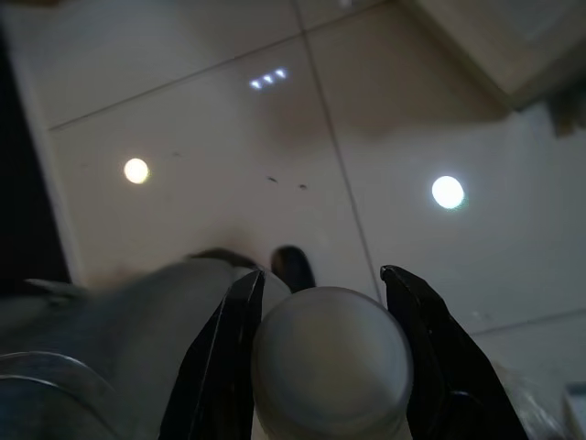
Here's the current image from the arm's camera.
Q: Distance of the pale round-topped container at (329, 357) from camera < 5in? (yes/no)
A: Yes
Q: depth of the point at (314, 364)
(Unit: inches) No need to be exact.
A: Approx. 3in
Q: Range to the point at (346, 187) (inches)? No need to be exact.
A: Approx. 24in
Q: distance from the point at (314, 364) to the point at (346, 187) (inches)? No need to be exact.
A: Approx. 21in
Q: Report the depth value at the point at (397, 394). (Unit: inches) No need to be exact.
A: Approx. 3in
